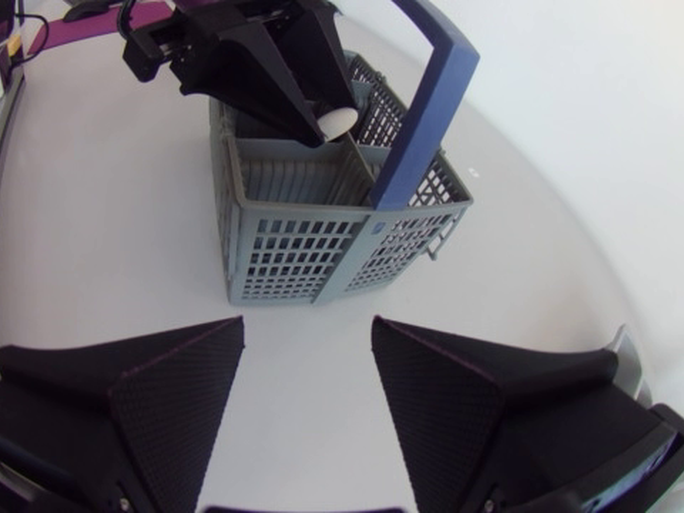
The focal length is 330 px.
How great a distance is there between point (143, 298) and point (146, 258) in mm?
35

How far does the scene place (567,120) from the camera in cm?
52.2

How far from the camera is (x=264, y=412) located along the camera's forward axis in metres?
0.196

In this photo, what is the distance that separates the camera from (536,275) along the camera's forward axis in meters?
0.391

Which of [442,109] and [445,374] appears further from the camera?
[442,109]

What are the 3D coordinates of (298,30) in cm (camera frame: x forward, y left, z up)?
(17.0, 2.5, 14.5)

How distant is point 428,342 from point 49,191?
33.7cm

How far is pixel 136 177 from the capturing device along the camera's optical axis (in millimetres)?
257

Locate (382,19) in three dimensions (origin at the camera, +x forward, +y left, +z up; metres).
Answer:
(0.764, -0.138, 0.693)

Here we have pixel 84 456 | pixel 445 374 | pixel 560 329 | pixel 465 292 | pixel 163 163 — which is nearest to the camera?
pixel 84 456

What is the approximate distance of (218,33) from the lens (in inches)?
4.49

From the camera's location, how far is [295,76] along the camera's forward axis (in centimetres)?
19.0

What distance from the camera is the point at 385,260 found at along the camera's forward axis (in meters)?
0.236

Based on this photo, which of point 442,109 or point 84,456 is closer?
point 84,456

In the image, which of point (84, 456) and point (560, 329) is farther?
point (560, 329)

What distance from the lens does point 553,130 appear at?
21.95 inches

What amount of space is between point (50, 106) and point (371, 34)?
0.833 meters

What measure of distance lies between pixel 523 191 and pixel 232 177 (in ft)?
1.756

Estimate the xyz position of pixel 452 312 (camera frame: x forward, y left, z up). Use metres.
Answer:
(0.301, -0.108, -0.055)

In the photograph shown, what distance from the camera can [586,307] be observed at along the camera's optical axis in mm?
408

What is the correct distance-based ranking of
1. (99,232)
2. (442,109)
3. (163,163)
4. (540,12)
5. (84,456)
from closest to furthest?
1. (84,456)
2. (442,109)
3. (99,232)
4. (163,163)
5. (540,12)

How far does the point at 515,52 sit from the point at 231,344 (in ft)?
2.576

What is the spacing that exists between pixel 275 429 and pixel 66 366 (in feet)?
0.582
